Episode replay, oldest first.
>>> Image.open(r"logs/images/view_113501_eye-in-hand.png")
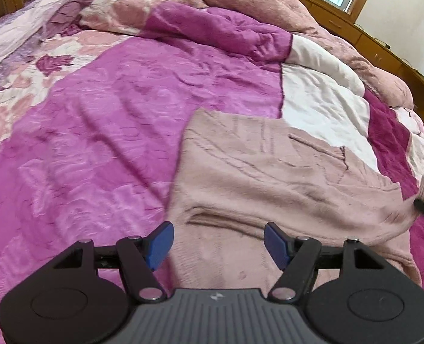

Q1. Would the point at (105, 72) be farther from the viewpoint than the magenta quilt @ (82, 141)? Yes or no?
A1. Yes

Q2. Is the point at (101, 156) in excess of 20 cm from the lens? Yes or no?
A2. Yes

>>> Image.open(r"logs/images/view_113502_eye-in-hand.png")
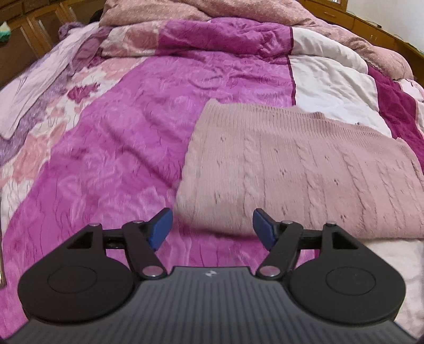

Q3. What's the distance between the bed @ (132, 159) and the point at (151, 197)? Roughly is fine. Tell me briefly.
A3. Just about 7 cm.

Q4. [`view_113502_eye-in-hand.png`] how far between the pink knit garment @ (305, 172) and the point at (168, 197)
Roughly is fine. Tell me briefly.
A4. 17 cm

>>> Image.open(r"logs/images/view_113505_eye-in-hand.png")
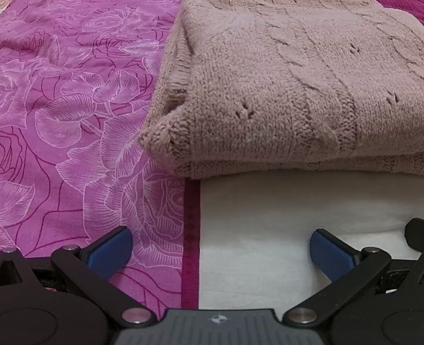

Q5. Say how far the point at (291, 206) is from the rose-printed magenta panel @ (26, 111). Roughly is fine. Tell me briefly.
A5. Around 21 cm, point to point.

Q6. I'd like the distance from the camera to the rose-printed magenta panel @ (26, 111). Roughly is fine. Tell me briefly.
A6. 19 cm, roughly.

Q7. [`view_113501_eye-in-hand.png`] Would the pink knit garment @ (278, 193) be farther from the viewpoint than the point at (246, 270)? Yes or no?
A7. Yes

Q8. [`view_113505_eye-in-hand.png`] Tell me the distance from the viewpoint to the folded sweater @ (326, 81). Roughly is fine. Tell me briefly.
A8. 12 cm or so.

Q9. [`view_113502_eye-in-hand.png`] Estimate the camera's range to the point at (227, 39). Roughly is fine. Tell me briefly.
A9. Close to 46 cm.

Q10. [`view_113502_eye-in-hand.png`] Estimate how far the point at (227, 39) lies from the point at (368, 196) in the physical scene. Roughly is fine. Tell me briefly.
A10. 49 cm or so.

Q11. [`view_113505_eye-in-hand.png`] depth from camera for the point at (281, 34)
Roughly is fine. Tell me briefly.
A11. 15 cm.

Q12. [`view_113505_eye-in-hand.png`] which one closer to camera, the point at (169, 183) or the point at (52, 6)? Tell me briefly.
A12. Should be the point at (169, 183).

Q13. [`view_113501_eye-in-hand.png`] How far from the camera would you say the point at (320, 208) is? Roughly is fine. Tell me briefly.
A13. Around 27 cm.

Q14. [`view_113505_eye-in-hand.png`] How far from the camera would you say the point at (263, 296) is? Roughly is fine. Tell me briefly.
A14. The depth is 12 cm.

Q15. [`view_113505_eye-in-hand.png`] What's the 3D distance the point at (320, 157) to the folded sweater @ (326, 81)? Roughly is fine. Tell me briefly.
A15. They're about 4 cm apart.

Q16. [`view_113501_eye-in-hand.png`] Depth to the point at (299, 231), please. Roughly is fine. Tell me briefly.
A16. It's about 25 cm away.

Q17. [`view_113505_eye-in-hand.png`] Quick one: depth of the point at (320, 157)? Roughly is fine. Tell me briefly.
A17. I'd estimate 12 cm.

